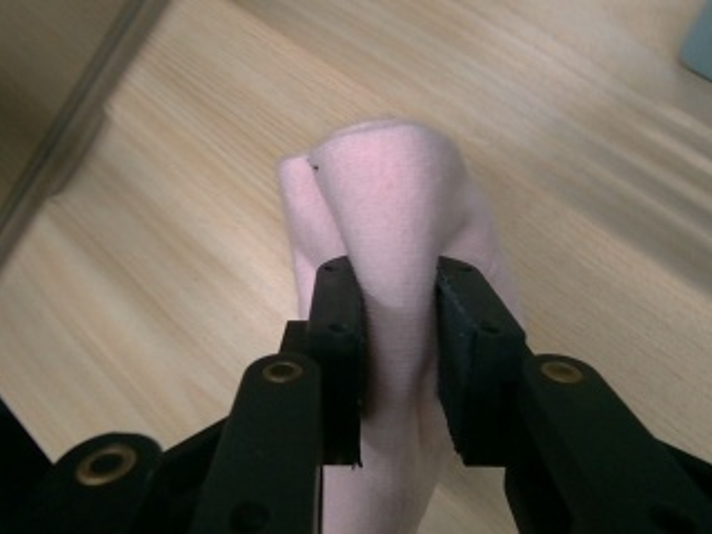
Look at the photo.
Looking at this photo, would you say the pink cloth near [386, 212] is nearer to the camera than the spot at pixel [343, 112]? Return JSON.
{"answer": true}

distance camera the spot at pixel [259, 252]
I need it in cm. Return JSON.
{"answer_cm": 16.7}

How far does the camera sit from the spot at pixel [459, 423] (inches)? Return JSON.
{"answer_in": 3.0}

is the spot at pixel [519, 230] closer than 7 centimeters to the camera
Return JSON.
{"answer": false}

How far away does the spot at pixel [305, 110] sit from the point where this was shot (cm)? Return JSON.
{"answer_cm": 16.5}

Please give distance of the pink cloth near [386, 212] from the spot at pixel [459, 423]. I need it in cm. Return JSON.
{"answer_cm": 3.9}

